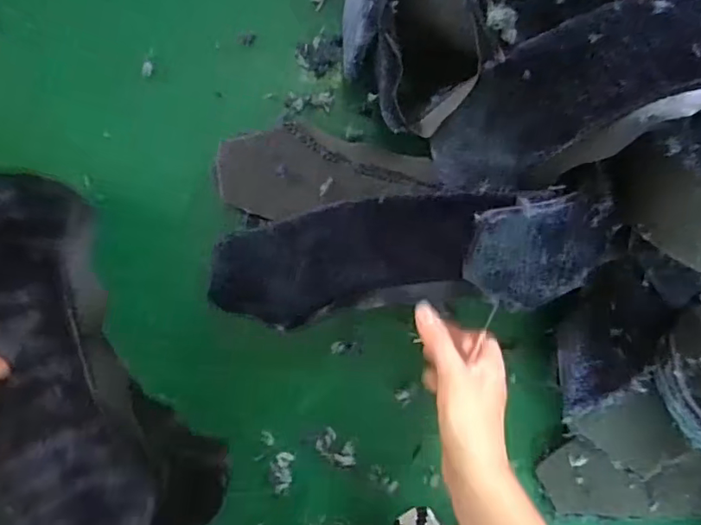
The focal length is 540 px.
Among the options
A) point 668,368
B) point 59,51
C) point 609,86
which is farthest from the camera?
point 59,51

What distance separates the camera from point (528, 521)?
327 mm

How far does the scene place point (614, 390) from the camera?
43.4 cm

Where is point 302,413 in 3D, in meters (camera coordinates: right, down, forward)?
(-0.044, 0.144, 0.531)

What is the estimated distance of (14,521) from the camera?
34.1 centimetres

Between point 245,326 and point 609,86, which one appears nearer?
point 609,86

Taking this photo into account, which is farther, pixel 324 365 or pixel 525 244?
pixel 324 365

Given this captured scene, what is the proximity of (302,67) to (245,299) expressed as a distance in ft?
0.713

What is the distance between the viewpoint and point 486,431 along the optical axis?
1.159ft

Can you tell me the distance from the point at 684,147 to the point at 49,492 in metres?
0.474

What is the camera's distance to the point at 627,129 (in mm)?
355

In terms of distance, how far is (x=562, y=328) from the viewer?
18.36 inches

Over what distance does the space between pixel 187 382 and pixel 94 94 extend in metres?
0.274

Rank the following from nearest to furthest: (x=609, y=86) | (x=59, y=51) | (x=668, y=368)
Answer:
(x=609, y=86)
(x=668, y=368)
(x=59, y=51)

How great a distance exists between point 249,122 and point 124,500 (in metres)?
0.320

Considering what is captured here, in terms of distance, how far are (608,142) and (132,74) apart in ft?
1.321

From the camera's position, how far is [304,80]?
1.618 feet

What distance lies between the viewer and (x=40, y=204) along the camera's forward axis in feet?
1.252

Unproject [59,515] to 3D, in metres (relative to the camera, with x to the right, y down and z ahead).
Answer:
(-0.176, 0.154, 0.353)

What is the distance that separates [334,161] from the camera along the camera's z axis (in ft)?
1.571

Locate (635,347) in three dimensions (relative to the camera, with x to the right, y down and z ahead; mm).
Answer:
(246, 73, 445)

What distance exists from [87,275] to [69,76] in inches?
8.25

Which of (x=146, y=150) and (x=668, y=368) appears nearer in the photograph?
(x=668, y=368)
